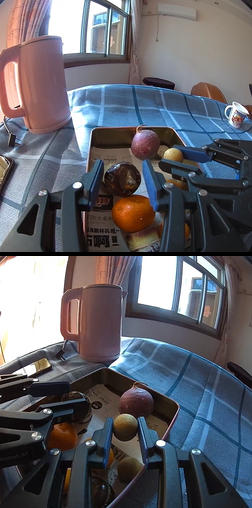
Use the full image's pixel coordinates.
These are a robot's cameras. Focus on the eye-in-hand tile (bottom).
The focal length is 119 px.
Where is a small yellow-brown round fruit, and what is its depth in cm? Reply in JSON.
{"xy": [125, 427], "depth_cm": 10.3}
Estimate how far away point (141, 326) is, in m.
1.041
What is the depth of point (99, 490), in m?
0.077
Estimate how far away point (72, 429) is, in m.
0.127
